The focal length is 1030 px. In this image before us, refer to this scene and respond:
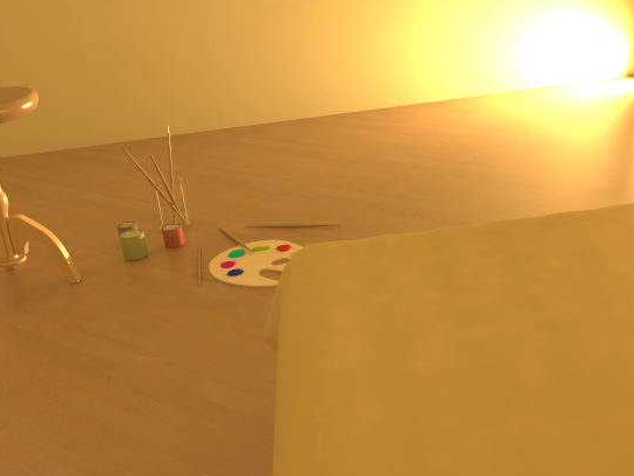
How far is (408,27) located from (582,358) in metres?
3.37

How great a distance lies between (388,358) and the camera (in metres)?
1.35

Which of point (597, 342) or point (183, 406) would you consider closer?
point (597, 342)

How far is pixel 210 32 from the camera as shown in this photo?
446cm

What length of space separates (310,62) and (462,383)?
339cm

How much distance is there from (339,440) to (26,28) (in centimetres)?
367

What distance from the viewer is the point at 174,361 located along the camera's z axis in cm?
243

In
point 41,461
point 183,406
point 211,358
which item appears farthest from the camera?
point 211,358

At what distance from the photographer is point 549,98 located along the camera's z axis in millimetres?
4363

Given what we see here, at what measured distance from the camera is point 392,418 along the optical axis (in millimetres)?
1207

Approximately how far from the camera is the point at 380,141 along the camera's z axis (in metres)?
4.05

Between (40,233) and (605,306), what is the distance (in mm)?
1951

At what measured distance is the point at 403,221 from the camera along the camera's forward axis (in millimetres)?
3138

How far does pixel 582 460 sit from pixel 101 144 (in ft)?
12.5

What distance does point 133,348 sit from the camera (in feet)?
8.28

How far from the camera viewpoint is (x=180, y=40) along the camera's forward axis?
14.7ft

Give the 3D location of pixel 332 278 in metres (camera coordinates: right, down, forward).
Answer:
(0.03, 0.06, 1.64)

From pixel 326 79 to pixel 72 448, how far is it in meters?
2.74

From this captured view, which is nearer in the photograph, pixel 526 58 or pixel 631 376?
pixel 631 376

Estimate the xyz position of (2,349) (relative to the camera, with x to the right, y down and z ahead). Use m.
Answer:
(-0.79, 0.28, 2.62)

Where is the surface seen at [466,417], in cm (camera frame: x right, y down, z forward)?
(17, 21, 119)

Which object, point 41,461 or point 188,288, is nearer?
point 41,461

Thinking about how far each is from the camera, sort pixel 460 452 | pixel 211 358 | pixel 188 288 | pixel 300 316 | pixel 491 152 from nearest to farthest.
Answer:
1. pixel 460 452
2. pixel 300 316
3. pixel 211 358
4. pixel 188 288
5. pixel 491 152
